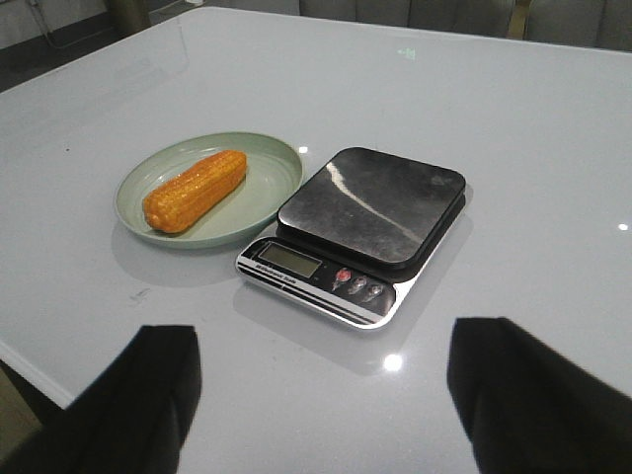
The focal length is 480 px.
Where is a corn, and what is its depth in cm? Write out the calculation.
Location: (174, 206)
Edges: (185, 171), (209, 209)
Size in pixels = √((209 − 185)² + (209 − 171)²) = 45 px
Real size ≈ 4.5 cm
Depth = focal length × real size ÷ size in pixels = 480 × 4.5 ÷ 45 = 48.0 cm
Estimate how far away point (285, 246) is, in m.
0.424
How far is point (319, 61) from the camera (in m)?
0.809
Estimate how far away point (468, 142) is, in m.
0.573
